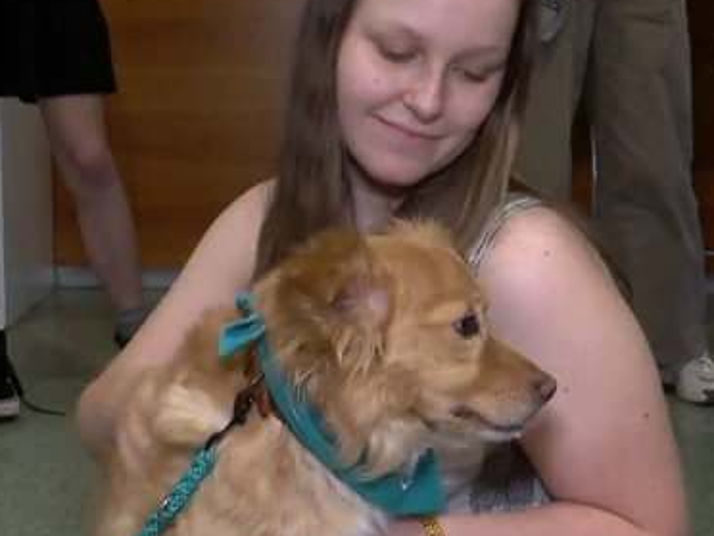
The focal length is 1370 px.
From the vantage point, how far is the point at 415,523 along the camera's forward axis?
1210 millimetres

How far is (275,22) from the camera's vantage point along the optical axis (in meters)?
4.24

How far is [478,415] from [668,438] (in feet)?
0.84

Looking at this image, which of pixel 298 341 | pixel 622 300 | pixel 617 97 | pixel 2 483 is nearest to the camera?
pixel 298 341

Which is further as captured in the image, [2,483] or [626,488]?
[2,483]

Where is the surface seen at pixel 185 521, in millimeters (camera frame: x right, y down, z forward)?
(-144, 213, 1144)

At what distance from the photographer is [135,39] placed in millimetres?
4238

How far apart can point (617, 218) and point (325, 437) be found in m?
2.25

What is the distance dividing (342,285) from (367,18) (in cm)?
32

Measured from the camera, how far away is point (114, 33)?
13.9 ft

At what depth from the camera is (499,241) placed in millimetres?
1277

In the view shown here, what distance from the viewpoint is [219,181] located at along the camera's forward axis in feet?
14.2

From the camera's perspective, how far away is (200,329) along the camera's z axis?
125cm

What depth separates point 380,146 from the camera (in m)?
1.31

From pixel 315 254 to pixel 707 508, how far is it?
1585 mm

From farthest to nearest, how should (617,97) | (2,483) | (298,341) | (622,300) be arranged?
1. (617,97)
2. (2,483)
3. (622,300)
4. (298,341)

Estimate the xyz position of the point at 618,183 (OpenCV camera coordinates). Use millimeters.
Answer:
(600, -193, 3236)

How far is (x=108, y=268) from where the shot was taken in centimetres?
319

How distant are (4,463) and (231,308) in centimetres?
145

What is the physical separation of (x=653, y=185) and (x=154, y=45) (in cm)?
174

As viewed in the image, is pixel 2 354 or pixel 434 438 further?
pixel 2 354

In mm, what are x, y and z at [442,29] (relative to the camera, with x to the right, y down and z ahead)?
(76, -215, 1259)

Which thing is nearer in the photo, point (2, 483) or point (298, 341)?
point (298, 341)
